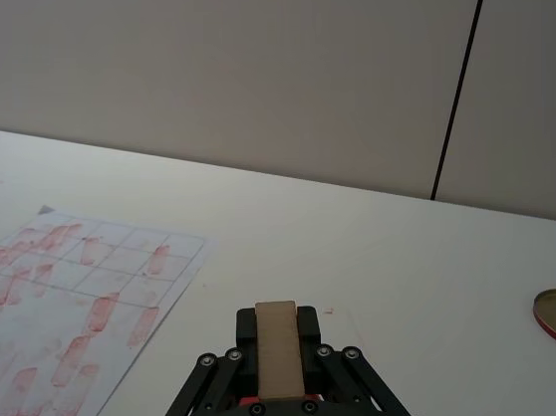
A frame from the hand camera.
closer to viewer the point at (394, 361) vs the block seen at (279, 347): The block seen at (279, 347).
